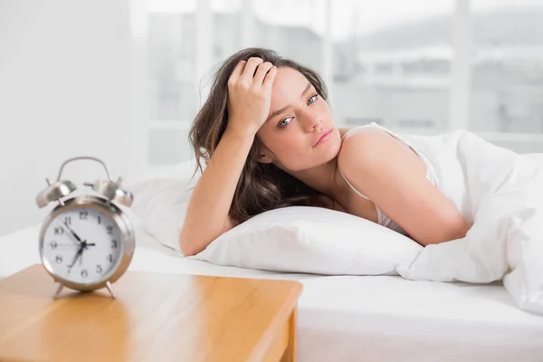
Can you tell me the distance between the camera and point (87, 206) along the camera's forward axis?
4.07ft

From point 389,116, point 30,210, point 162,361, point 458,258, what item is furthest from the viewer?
point 389,116

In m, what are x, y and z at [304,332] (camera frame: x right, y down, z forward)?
(0.06, 0.29, 1.46)

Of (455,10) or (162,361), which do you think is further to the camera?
(455,10)

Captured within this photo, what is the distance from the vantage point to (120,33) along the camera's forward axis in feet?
13.7

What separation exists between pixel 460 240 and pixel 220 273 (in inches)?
20.9

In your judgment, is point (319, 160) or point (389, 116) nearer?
point (319, 160)

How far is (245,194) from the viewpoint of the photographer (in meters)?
2.03

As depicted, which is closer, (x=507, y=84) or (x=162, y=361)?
(x=162, y=361)

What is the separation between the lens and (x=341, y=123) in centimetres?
483

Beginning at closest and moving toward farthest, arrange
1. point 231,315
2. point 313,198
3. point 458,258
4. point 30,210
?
point 231,315 < point 458,258 < point 313,198 < point 30,210

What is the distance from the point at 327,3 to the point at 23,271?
3.53 m

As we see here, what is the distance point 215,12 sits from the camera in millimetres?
4809

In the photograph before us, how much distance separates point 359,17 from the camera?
464 centimetres

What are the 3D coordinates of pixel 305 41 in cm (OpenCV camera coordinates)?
(21, -87, 477)

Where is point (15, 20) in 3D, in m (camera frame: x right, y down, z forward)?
(-1.30, -0.82, 3.90)

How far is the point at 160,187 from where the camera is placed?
220 centimetres

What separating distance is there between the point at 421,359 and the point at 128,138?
304 cm

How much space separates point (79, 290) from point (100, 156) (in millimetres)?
2953

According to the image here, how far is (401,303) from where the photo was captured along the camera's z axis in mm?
1471

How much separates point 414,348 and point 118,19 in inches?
126

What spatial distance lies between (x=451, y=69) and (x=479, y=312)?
324 centimetres

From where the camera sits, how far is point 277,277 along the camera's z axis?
167 centimetres
